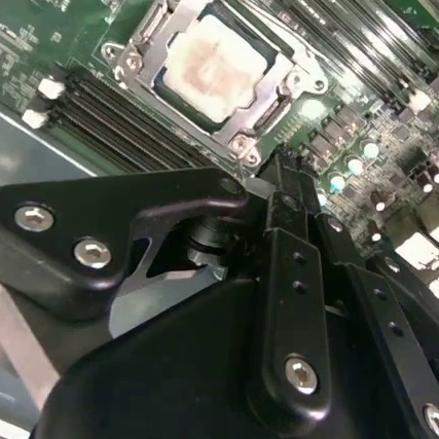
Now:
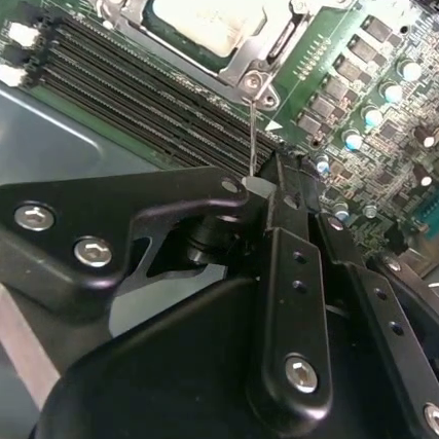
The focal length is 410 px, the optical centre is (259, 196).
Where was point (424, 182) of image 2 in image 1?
[374, 238]
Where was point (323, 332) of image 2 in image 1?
on the gripper
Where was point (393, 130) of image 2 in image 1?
[353, 192]
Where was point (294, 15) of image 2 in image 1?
[279, 96]
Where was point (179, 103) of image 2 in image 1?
[175, 152]
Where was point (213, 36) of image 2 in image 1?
[210, 105]
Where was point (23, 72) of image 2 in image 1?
[45, 117]
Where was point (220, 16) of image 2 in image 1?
[218, 91]
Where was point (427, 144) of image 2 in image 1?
[378, 208]
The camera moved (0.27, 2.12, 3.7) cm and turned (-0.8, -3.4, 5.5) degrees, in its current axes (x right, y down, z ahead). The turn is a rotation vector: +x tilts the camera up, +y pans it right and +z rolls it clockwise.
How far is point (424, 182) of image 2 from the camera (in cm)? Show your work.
In image 1: (374, 238)
Lens distortion: small
With the camera's turn undone = (374, 238) rotated by (0.8, 3.4, -5.5) degrees = (404, 220)
Shift in y = 220 − 182 = 38 px
Pixels from centre = 220 − 196 = 24 px
Depth = (focal length × move down − pixels from centre × move ahead) / shift = (410 × 2.12 − 24 × 3.7) / 38 = (869.2 − 88.8) / 38 = 780.4 / 38 = 20.5 cm
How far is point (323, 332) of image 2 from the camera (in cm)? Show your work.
In image 1: it moves with the camera, so can't triangulate
Estimated depth ≈ 7.3 cm
